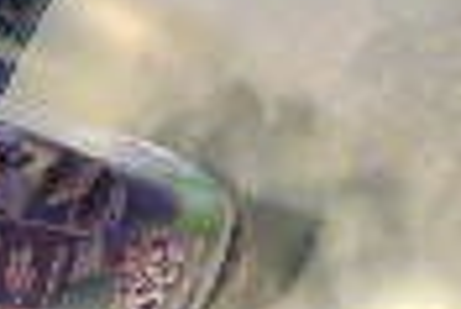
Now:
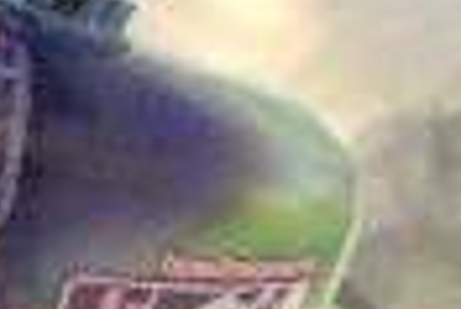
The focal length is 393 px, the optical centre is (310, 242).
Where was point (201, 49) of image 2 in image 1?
[45, 101]
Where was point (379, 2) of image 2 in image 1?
[124, 45]
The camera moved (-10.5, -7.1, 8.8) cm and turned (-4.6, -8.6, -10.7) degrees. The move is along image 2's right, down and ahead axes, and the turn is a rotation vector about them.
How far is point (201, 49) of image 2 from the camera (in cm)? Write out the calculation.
Same point in image 1: (45, 101)
Lens distortion: too large to triangulate
Estimated depth: about 29.0 cm
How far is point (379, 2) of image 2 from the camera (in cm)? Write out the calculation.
Same point in image 1: (124, 45)
Lens distortion: too large to triangulate
Estimated depth: about 18.0 cm
